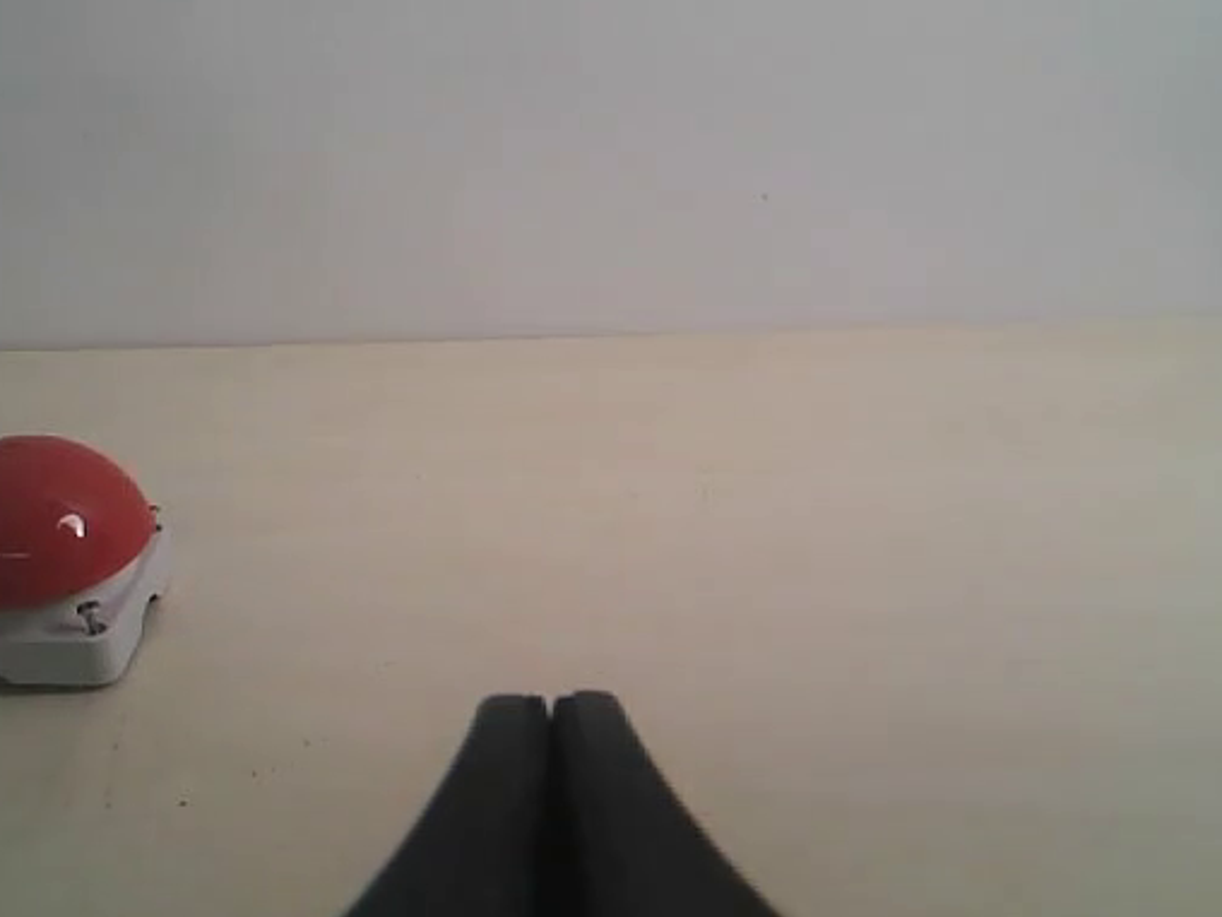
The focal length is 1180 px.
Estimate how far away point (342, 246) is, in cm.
65.7
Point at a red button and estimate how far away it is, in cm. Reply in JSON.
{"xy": [25, 521], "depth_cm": 38.8}
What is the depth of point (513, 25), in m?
0.591
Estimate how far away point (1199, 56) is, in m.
0.611
